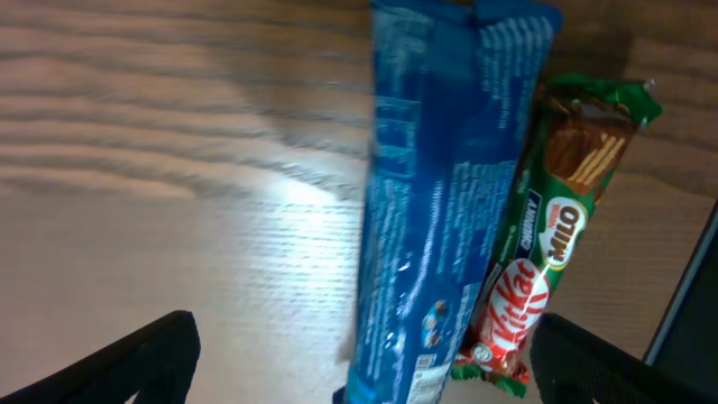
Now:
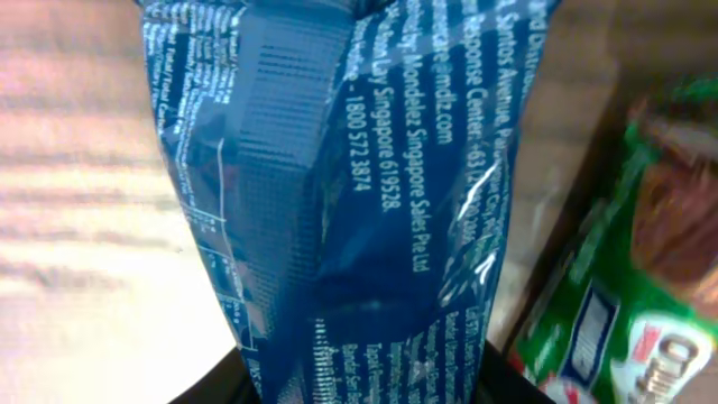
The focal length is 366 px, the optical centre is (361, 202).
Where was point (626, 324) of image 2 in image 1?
[545, 208]
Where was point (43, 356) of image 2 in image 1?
[174, 253]
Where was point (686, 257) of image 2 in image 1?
[567, 161]
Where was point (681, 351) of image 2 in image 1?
[570, 216]
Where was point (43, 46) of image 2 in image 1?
[247, 48]
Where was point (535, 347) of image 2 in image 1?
[501, 245]
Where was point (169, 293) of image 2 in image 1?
[272, 204]
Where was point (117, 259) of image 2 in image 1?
[246, 177]
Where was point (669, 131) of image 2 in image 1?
[556, 99]
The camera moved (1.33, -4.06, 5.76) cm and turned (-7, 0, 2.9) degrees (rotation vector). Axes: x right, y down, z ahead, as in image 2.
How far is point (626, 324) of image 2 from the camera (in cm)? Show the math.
Same point in image 1: (545, 208)
Lens distortion: small
Without the rotation = (545, 208) rotated by (7, 0, -2.9) degrees = (545, 154)
Shift in y = 154 - 324 = -170 px
Pixels from centre = 154 - 202 = -48 px
Depth = (focal length · move down - pixels from centre · move ahead) / shift = (366 · (-4.06) - (-48) · 5.76) / (-170) = (-1485.96 - (-276.48)) / (-170) = -1209.48 / (-170) = 7.1 cm
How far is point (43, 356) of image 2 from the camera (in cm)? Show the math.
Same point in image 1: (174, 253)
Lens distortion: small
Without the rotation = (174, 253) rotated by (7, 0, -2.9) degrees = (178, 217)
Shift in y = 217 - 356 = -139 px
Pixels from centre = 217 - 202 = 15 px
Depth = (focal length · move down - pixels from centre · move ahead) / shift = (366 · (-4.06) - 15 · 5.76) / (-139) = (-1485.96 - 86.4) / (-139) = -1572.36 / (-139) = 11.3 cm
